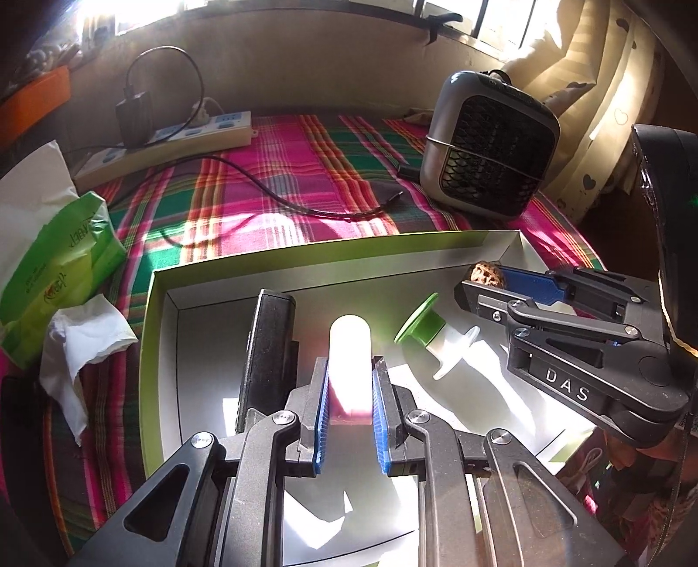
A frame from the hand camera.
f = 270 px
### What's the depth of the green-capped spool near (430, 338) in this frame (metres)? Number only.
0.122

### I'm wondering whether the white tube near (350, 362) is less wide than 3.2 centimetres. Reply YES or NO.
YES

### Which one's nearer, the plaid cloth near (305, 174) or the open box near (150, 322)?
open box

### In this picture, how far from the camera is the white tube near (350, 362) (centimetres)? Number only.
10.8

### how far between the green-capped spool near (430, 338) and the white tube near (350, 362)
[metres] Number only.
0.041

